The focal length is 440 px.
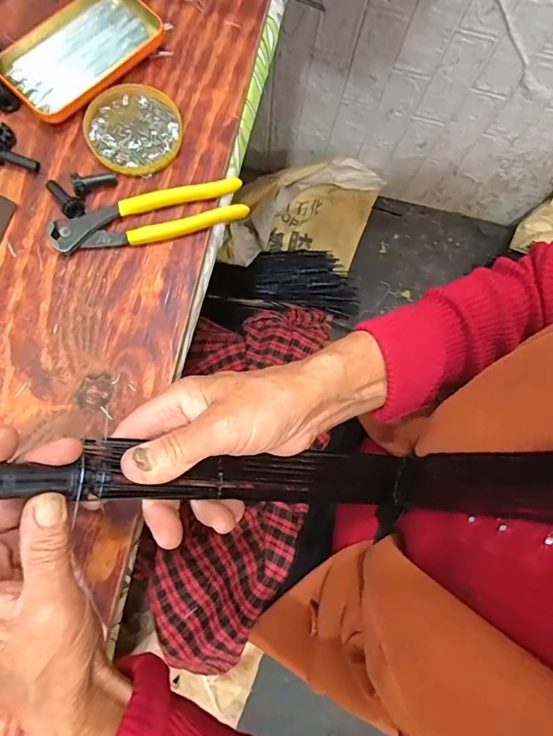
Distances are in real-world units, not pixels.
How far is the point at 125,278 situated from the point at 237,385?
0.599 feet

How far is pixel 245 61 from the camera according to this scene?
0.428 metres

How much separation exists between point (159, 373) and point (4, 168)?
0.752 ft

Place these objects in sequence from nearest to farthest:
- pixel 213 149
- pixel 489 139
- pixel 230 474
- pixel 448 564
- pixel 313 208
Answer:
pixel 448 564
pixel 230 474
pixel 213 149
pixel 489 139
pixel 313 208

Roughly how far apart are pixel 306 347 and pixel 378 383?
0.258 metres

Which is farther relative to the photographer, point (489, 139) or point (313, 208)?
point (313, 208)

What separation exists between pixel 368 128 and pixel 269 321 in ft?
2.246

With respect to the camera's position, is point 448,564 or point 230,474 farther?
point 230,474

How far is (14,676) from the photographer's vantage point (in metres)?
0.213

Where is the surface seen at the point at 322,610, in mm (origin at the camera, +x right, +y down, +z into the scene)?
(43, 223, 408)

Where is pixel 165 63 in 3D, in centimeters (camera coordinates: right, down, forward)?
(-10.6, -29.3, 42.7)

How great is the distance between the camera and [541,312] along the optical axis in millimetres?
296

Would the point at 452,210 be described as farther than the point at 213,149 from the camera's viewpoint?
Yes

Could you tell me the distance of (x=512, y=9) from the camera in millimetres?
718

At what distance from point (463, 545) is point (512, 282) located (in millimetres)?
179

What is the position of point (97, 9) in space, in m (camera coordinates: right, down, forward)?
(-0.169, -0.339, 0.420)

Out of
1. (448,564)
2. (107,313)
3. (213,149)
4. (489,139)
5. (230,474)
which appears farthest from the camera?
(489,139)

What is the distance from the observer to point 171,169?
1.321 ft

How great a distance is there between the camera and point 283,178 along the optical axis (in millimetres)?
1010

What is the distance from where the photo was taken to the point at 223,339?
60.7 cm

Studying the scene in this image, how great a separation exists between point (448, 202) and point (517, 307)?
1056mm

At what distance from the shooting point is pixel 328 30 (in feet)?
2.696

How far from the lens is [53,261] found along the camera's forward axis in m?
0.377
